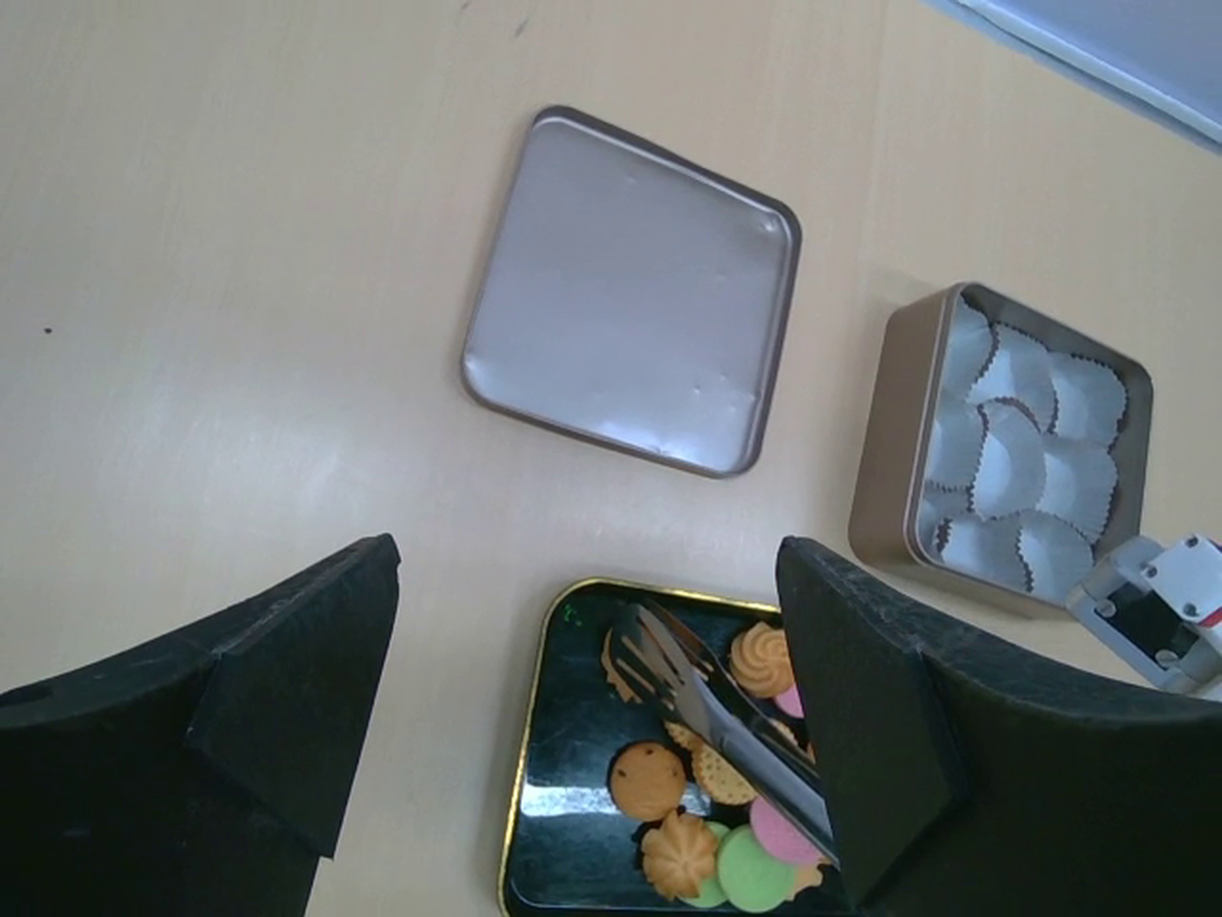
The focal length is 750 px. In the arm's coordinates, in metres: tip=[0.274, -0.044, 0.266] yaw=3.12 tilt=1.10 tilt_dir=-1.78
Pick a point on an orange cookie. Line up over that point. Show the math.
Orange cookie: at (646, 772)
Spot straight below the gripper: (437, 583)
Offset right in the image ≈ 0.112 m
Offset up in the image ≈ -0.102 m
Image right, in the arm's axes = (cos(yaw), sin(yaw)) = (cos(3.12), sin(3.12)) = (-1.000, 0.022)
Image up, in the arm's axes = (-sin(yaw), cos(yaw)) = (-0.022, -1.000)
Move = offset right × image right + offset up × image up = 0.112 × (-1.000, 0.022) + (-0.102) × (-0.022, -1.000) = (-0.110, 0.104) m
Goal = tip + move = (0.274, -0.044) + (-0.110, 0.104) = (0.164, 0.060) m
Length of the move = √((-0.110)² + 0.104²) = 0.151 m
Lined up already (within 0.02 m)? 0.151 ≥ 0.02, so no
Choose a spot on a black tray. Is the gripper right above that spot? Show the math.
Black tray: at (569, 860)
Spot straight below the gripper: (437, 583)
Offset right in the image ≈ 0.073 m
Offset up in the image ≈ -0.145 m
Image right, in the arm's axes = (cos(yaw), sin(yaw)) = (cos(3.12), sin(3.12)) = (-1.000, 0.022)
Image up, in the arm's axes = (-sin(yaw), cos(yaw)) = (-0.022, -1.000)
Move = offset right × image right + offset up × image up = 0.073 × (-1.000, 0.022) + (-0.145) × (-0.022, -1.000) = (-0.070, 0.147) m
Goal = tip + move = (0.274, -0.044) + (-0.070, 0.147) = (0.204, 0.103) m
Length of the move = √((-0.070)² + 0.147²) = 0.163 m
Lined up (within 0.02 m)? 0.163 ≥ 0.02, so no
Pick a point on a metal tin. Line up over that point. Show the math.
Metal tin: at (631, 316)
Spot straight below the gripper: (437, 583)
Offset right in the image ≈ 0.107 m
Offset up in the image ≈ 0.156 m
Image right, in the arm's axes = (cos(yaw), sin(yaw)) = (cos(3.12), sin(3.12)) = (-1.000, 0.022)
Image up, in the arm's axes = (-sin(yaw), cos(yaw)) = (-0.022, -1.000)
Move = offset right × image right + offset up × image up = 0.107 × (-1.000, 0.022) + 0.156 × (-0.022, -1.000) = (-0.110, -0.154) m
Goal = tip + move = (0.274, -0.044) + (-0.110, -0.154) = (0.164, -0.198) m
Length of the move = √((-0.110)² + (-0.154)²) = 0.189 m
Lined up already (within 0.02 m)? 0.189 ≥ 0.02, so no
